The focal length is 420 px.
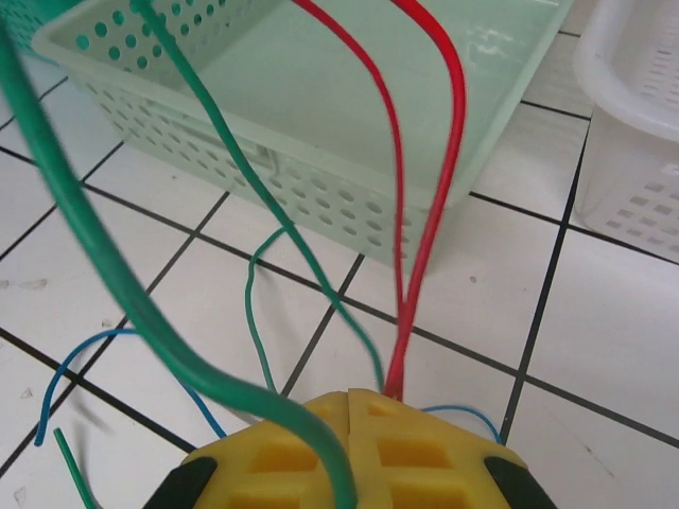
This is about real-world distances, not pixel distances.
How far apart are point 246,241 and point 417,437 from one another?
7.84 inches

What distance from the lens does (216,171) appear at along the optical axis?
0.251m

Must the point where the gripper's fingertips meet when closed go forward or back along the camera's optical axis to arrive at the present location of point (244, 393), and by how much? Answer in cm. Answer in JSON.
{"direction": "back", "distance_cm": 4.8}

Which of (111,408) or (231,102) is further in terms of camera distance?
(231,102)

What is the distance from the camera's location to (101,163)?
29.3 cm

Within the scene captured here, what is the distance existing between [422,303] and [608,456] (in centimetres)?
10.6

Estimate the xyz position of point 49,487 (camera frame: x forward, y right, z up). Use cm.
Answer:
(18.7, -13.0, -10.3)

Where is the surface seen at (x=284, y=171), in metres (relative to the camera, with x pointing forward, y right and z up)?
(0.207, -0.027, 0.043)

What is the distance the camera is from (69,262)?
251 millimetres

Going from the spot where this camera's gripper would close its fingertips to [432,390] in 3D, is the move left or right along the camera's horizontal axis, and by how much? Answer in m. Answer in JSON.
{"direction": "right", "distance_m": 0.043}

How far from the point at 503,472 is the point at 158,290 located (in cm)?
21.9

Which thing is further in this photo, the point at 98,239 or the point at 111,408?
the point at 111,408

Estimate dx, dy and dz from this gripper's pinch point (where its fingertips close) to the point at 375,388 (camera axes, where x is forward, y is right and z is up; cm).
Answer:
(11.0, 1.5, -2.9)

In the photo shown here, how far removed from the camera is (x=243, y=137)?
0.600 ft

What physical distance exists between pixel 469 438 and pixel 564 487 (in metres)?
0.149

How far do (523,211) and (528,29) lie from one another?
193 mm

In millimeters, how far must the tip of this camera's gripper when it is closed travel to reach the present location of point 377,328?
128

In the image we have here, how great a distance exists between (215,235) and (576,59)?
0.665 ft

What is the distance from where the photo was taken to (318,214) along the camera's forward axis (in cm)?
22.6

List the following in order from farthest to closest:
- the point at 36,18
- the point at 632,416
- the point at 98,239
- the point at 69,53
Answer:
1. the point at 36,18
2. the point at 69,53
3. the point at 632,416
4. the point at 98,239

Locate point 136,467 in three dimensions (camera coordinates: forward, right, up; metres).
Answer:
(0.190, -0.093, -0.095)

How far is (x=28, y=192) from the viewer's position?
0.282 metres

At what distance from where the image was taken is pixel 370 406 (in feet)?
0.267

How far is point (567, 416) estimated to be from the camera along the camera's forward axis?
0.192 meters

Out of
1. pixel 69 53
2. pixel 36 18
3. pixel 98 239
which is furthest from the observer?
pixel 36 18

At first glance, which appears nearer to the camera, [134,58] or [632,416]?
[632,416]

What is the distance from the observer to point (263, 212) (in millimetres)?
262
